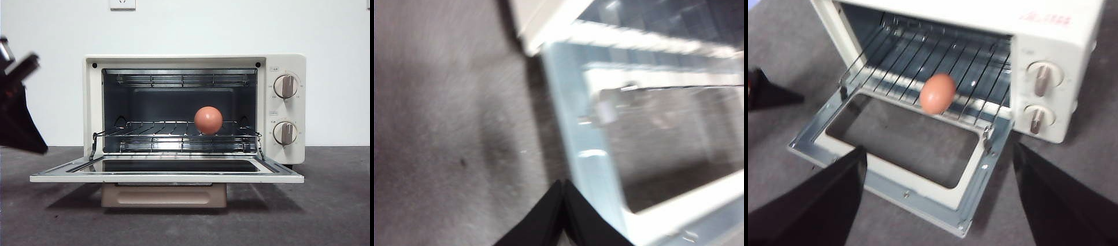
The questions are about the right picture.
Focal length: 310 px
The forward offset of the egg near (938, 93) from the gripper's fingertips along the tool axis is 10.5 inches.
